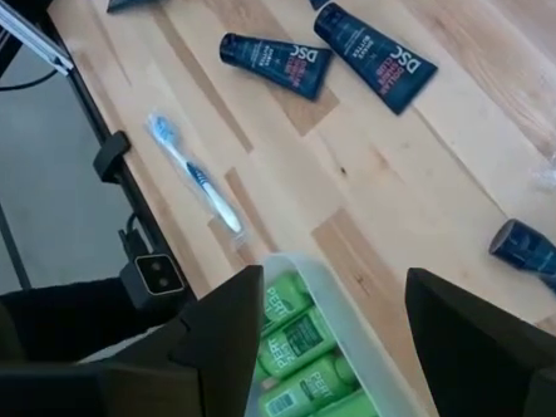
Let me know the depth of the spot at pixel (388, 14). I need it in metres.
The depth is 0.336 m.

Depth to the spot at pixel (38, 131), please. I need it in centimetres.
Maybe 186.9 cm.

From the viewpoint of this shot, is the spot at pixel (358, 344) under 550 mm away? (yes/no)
yes

